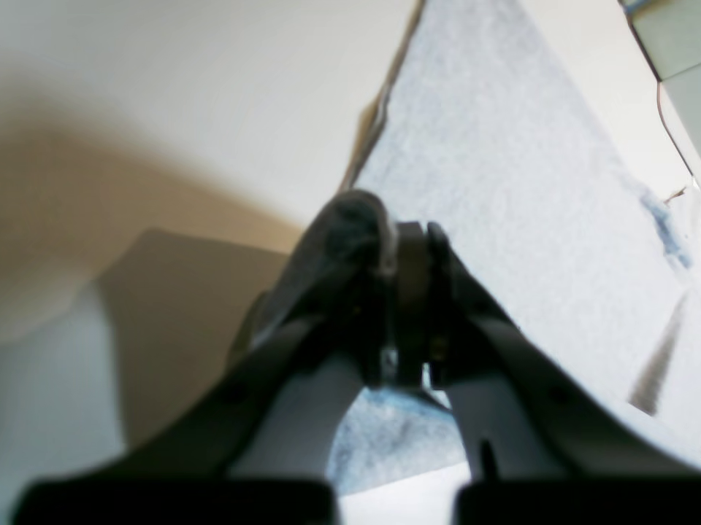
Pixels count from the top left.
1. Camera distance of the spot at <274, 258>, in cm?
17.1cm
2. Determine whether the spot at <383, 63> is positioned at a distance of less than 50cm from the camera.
Yes
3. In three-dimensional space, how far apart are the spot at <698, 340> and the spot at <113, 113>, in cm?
56.1cm
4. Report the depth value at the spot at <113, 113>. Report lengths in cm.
15.2cm
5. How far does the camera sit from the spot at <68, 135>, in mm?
144mm
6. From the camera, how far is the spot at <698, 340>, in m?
0.403m
